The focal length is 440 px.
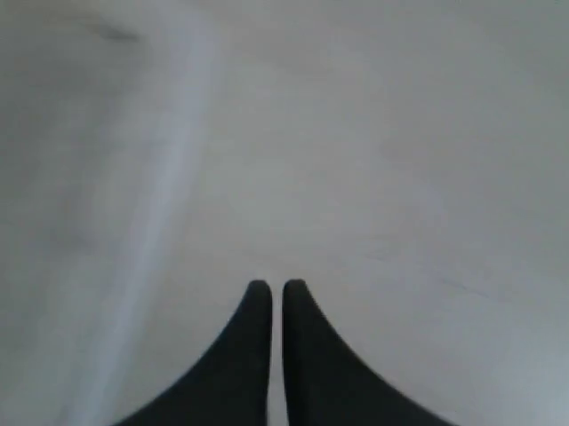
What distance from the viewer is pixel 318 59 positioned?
227 millimetres

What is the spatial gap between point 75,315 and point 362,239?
0.149 metres

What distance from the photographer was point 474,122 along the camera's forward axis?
25.1 centimetres

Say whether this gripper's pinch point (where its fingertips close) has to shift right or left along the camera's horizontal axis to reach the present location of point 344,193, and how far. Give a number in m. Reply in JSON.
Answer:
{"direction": "right", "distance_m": 0.034}

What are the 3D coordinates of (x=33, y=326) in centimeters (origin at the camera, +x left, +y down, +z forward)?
(11.7, 6.2, 20.8)

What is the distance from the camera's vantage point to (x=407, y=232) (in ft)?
0.808

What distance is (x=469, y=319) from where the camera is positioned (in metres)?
0.260

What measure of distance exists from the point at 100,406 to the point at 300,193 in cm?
14.5

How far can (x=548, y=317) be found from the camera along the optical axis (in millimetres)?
274

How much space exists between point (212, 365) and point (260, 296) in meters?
0.030

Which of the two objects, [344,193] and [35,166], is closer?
[35,166]

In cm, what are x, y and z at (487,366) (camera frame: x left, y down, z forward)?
(-12.3, 10.3, 26.5)

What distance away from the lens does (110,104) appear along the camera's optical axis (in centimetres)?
20.3

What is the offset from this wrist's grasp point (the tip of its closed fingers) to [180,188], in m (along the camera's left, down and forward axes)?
(0.050, -0.035, 0.095)

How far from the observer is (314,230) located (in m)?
0.233

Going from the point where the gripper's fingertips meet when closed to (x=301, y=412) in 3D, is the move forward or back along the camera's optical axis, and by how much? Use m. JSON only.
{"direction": "back", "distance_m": 0.047}

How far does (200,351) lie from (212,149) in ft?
0.339

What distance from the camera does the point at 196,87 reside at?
0.698ft

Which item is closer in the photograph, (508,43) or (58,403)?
(58,403)

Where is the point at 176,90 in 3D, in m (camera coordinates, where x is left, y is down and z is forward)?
(0.051, -0.050, 0.210)

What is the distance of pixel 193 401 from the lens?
0.067 meters

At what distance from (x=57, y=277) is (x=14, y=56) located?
0.330 feet

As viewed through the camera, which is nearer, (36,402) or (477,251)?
(36,402)

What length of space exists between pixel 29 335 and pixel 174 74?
0.141 m

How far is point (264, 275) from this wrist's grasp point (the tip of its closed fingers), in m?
0.110
